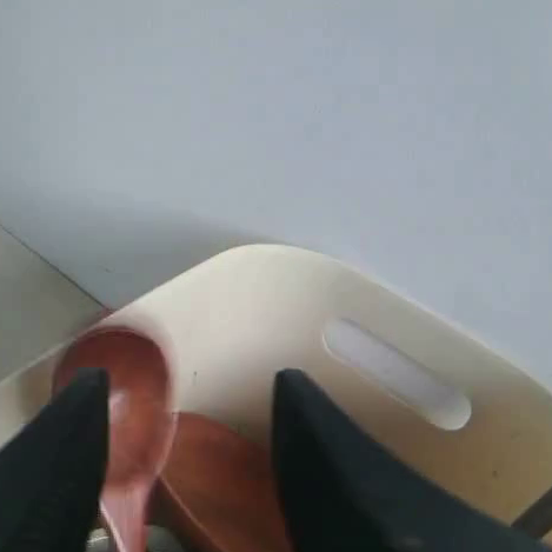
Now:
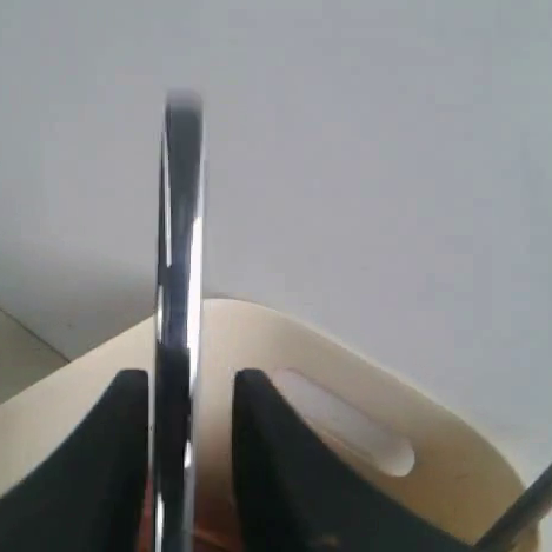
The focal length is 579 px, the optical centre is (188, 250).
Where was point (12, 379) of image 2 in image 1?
[49, 321]
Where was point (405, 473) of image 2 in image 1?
[457, 427]
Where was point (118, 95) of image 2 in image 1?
[177, 30]
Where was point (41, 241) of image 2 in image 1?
[82, 184]
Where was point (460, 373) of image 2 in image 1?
[530, 330]
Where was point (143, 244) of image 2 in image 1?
[192, 189]
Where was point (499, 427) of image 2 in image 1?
out of view
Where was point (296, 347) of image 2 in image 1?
[353, 299]
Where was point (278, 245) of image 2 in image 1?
[343, 194]
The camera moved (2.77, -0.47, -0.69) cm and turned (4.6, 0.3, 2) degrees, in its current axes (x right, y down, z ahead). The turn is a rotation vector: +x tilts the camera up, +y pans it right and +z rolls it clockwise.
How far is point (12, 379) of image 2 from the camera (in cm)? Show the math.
Match in image 1: (49, 321)
Lens distortion: small
With the camera's turn undone = (49, 321) rotated by (-4.6, -0.3, -2) degrees = (47, 374)
Disparity in x = 47 − 12 = 35 px
Pixels from centre = 47 − 188 = -141 px
Depth = (focal length × move right − pixels from centre × move ahead) ÷ disparity = (579 × 2.77 − (-141) × (-0.69)) ÷ 35 = (1603.83 − 97.29) ÷ 35 = 1506.54 ÷ 35 = 43.0 cm
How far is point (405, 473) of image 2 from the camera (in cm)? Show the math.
Match in image 1: (457, 427)
Lens distortion: small
With the camera's turn undone = (457, 427) rotated by (-4.6, -0.3, -2) degrees = (468, 469)
Disparity in x = 468 − 405 = 63 px
Pixels from centre = 468 − 188 = 280 px
Depth = (focal length × move right − pixels from centre × move ahead) ÷ disparity = (579 × 2.77 − 280 × (-0.69)) ÷ 63 = (1603.83 − (-193.2)) ÷ 63 = 1797.03 ÷ 63 = 28.5 cm
